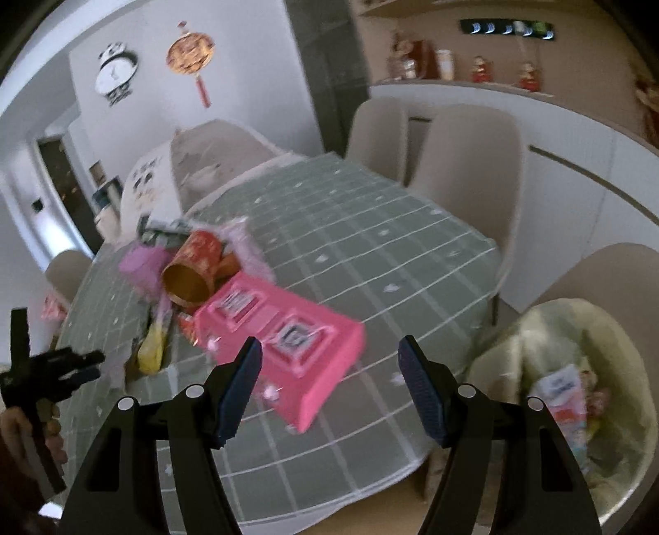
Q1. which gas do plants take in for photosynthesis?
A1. Carbon dioxide

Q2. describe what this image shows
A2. A wrist or gripper camera view of a dining table with a checked cloth, a pile of packets and containers on it, chairs around it and a lined bin on the right.

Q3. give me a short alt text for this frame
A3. Gripper facing a cluttered dining table

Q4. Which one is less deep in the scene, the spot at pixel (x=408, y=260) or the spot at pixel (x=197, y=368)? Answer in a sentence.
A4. Between the spot at pixel (x=408, y=260) and the spot at pixel (x=197, y=368), the one closer to the camera is the spot at pixel (x=197, y=368).

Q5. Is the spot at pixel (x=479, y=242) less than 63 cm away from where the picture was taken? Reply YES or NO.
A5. YES

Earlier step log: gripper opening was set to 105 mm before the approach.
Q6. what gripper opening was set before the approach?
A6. 105 mm

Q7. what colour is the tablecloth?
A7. It's grey-green with white grid lines.

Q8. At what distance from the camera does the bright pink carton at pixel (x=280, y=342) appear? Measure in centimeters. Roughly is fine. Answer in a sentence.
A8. The camera is separated from the bright pink carton at pixel (x=280, y=342) by 21 cm.

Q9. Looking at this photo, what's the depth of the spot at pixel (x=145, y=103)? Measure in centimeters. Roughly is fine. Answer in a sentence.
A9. In camera coordinates, the spot at pixel (x=145, y=103) has a depth of 116 cm.

